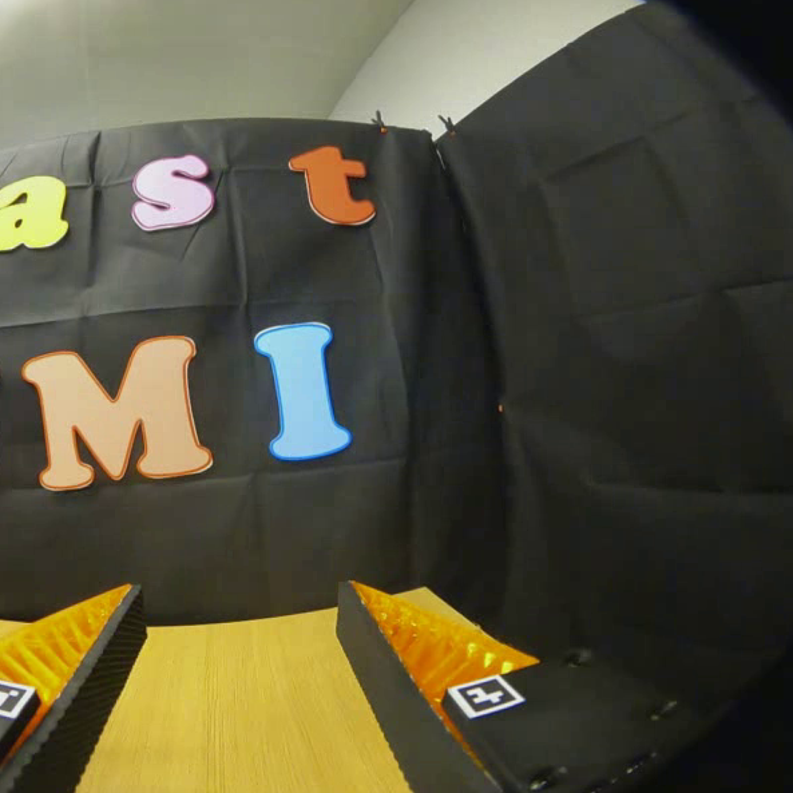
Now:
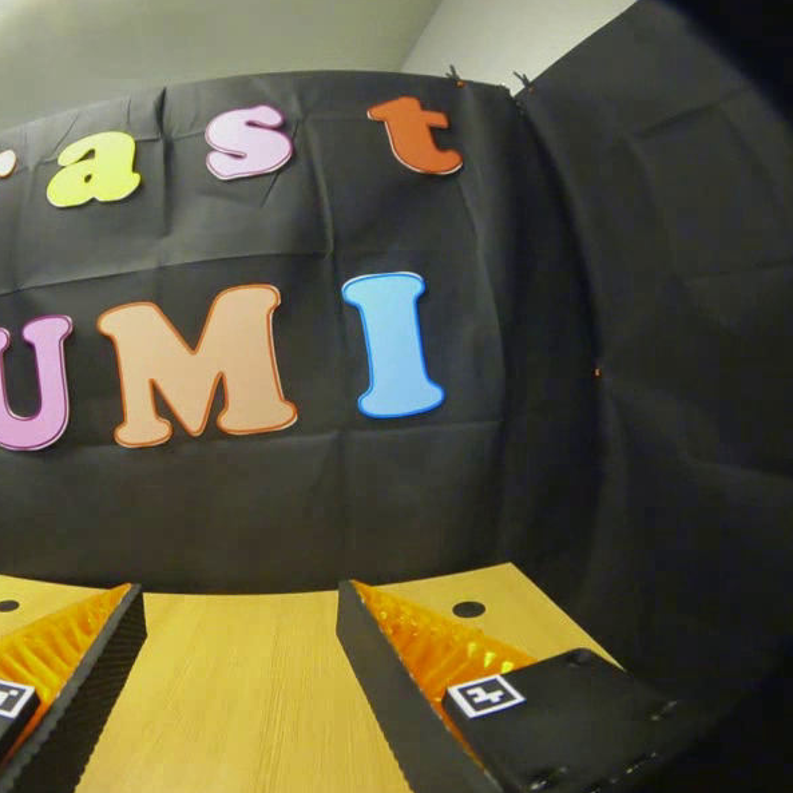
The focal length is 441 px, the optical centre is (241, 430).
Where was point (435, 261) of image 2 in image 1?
[343, 311]
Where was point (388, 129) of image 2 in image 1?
[307, 179]
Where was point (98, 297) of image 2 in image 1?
[23, 344]
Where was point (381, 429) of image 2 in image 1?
[293, 471]
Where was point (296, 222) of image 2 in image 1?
[213, 275]
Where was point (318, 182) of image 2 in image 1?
[236, 235]
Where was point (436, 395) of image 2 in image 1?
[344, 437]
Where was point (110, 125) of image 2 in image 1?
[44, 168]
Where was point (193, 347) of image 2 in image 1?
[113, 395]
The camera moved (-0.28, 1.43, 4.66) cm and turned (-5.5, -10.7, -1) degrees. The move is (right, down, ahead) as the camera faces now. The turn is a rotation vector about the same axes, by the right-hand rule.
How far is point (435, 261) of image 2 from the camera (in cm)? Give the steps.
In image 1: (343, 311)
Lens distortion: too large to triangulate
Depth ≈ 75.4 cm
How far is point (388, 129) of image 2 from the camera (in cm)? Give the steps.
In image 1: (307, 179)
Lens distortion: too large to triangulate
Depth ≈ 73.4 cm
